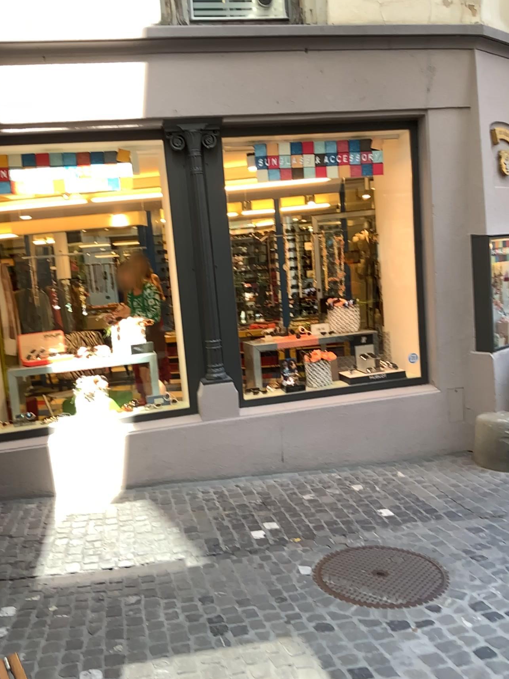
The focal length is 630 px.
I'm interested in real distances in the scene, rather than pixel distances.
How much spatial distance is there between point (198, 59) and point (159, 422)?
273 cm

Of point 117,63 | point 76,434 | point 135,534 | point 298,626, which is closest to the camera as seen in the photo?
point 298,626

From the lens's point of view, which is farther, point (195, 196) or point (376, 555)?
point (195, 196)

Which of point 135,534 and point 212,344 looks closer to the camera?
point 135,534

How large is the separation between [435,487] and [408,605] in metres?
1.75

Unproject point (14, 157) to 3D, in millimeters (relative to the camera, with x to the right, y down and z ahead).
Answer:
(-1736, -1311, 4598)

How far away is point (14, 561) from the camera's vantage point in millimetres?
3769

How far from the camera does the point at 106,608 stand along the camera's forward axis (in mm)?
3176

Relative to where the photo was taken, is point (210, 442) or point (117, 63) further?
point (210, 442)

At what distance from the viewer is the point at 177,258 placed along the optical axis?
4.94 m

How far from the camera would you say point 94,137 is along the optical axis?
4.66 m

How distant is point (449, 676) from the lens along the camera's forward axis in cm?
251

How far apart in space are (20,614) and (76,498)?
159 centimetres

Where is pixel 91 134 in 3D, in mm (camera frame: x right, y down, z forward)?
(-1185, -1490, 4610)

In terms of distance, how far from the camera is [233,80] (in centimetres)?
471

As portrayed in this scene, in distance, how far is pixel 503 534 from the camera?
3.87 meters

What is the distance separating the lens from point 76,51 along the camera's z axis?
4.43m

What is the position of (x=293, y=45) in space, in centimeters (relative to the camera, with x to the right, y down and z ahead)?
(29, -222, 476)

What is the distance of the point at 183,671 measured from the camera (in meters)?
2.62

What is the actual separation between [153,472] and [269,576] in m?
1.76

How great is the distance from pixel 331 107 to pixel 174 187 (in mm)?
1374

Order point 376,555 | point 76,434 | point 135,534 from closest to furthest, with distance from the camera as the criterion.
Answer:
point 376,555
point 135,534
point 76,434

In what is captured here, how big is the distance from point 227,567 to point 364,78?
12.3ft
